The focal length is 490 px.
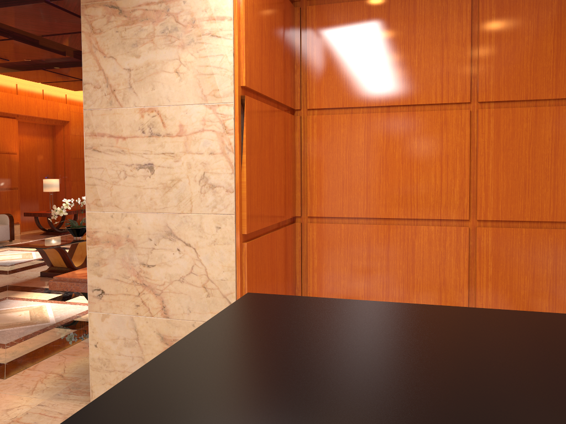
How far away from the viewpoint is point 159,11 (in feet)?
8.84

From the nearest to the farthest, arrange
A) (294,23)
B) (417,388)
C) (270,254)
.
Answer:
(417,388) < (270,254) < (294,23)

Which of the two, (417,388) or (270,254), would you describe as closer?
(417,388)

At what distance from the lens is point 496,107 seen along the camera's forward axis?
3.29 metres

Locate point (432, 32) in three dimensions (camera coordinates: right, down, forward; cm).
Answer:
(103, -110, 336)

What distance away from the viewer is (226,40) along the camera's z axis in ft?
8.51

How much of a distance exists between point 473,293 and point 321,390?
3060mm

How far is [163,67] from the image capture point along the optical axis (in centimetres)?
270

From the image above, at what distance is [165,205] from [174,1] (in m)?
1.11

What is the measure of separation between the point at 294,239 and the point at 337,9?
67.4 inches

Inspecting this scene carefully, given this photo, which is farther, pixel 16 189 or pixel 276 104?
pixel 16 189

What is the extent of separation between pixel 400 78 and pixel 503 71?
66 cm

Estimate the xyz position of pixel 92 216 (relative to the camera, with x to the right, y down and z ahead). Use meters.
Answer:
(-1.12, 0.14, 2.87)

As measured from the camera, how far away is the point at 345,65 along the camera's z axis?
139 inches

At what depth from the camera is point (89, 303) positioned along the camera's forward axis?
290cm

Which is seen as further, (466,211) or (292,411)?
(466,211)

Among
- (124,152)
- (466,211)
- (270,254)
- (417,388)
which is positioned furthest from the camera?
(466,211)

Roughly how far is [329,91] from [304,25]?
536 millimetres

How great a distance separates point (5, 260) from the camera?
794 cm

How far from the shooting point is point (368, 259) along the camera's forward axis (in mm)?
3552

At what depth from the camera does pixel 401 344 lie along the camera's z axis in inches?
31.5

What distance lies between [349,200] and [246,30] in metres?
1.49

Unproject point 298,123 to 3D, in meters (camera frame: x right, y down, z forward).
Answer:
(0.12, -0.52, 3.65)
